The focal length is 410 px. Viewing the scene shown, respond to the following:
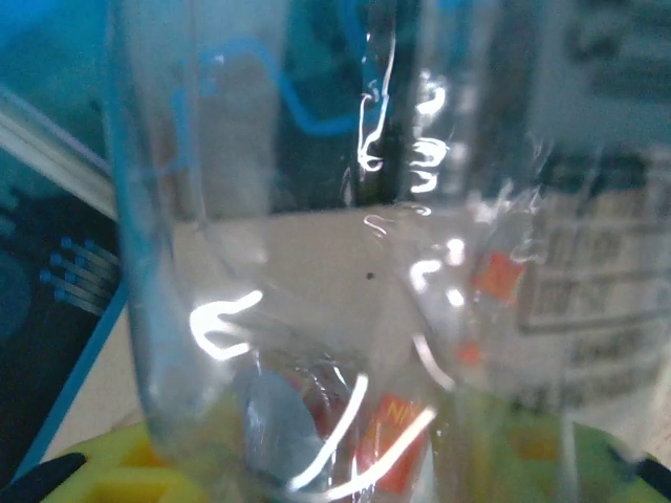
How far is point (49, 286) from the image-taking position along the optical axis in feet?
2.549

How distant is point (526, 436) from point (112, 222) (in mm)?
961

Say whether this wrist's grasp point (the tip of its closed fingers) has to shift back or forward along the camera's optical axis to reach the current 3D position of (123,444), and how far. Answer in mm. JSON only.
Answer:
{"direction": "back", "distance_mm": 27}

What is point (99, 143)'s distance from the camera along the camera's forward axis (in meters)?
0.708

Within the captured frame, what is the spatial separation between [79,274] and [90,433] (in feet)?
1.044

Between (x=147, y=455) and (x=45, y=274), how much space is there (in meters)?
0.876

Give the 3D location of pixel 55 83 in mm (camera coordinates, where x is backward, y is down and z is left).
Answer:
(-597, -254, 415)

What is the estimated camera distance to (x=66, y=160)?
0.773 metres

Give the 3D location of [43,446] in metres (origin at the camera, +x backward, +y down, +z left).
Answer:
(-0.722, 0.340, 0.522)

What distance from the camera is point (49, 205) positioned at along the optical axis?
30.62 inches

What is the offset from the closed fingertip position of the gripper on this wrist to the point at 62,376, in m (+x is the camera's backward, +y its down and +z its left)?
(-0.699, 0.201, 0.537)

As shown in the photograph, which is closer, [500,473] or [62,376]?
[500,473]

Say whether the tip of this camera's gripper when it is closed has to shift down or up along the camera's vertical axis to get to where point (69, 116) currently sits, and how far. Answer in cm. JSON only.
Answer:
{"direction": "up", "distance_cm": 26.2}

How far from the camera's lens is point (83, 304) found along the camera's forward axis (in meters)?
0.825

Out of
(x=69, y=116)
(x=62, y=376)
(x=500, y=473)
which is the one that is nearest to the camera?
(x=500, y=473)

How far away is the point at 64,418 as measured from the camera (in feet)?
2.377

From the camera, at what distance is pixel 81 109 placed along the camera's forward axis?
636 millimetres

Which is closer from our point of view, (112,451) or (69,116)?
(112,451)

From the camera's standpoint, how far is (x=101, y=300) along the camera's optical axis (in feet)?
2.803

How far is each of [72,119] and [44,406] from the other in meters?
0.530

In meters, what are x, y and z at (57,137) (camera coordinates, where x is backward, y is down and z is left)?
(-0.729, -0.212, 0.503)

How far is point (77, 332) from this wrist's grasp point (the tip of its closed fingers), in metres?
0.900

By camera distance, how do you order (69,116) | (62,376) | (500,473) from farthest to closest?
(62,376) → (69,116) → (500,473)

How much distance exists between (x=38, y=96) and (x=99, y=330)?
1.446 ft

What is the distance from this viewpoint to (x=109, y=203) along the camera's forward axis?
85.0 cm

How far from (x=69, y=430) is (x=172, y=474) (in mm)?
817
